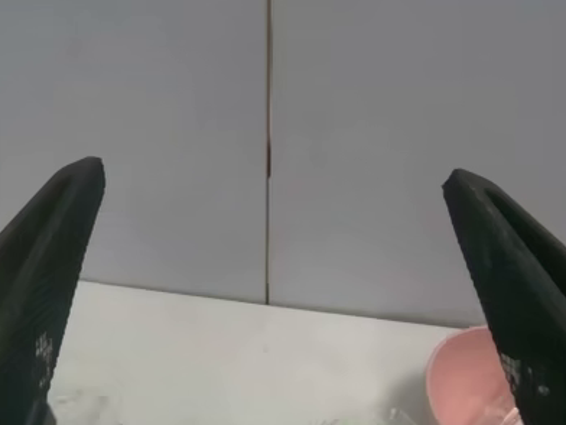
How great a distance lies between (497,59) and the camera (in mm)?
355

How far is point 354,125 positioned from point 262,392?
10.27 inches

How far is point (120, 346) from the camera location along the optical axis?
0.483m

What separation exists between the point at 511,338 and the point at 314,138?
0.322 meters

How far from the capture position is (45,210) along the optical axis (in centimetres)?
9.4

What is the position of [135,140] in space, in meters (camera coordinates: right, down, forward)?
(-0.139, -0.067, 0.427)

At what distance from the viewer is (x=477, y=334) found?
1.412 ft

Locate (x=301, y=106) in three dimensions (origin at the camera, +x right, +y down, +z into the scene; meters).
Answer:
(0.014, -0.088, 0.390)

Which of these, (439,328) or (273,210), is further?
(439,328)

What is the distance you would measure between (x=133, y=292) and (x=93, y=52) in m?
0.283

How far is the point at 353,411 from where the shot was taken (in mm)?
438

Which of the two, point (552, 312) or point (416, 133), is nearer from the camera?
point (552, 312)

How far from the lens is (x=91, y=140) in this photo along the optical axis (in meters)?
0.431

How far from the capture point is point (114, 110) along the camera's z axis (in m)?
0.409

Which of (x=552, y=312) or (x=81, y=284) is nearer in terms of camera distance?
(x=552, y=312)

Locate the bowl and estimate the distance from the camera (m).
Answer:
(467, 385), 0.431 m

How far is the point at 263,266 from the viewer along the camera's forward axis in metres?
0.506

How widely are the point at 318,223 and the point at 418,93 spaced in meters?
0.153
